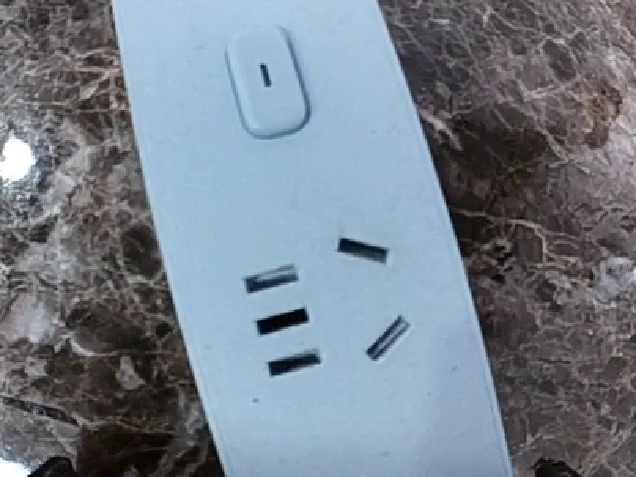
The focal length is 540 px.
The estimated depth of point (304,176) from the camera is 8.0 cm.
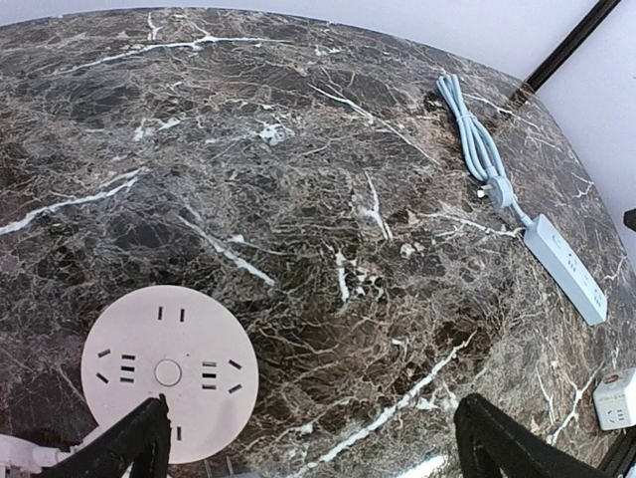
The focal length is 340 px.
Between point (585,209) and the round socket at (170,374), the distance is 66.6 cm.
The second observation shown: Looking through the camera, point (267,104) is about 31.4 cm away.
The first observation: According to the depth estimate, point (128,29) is 8.0 cm from the camera.
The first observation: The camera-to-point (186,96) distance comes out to 8.0 cm.
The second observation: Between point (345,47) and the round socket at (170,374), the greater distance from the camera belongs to point (345,47).
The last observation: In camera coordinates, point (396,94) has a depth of 39.7 cm.
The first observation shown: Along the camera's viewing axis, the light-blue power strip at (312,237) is 7.9 cm out.
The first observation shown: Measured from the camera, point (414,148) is 8.2 cm away.
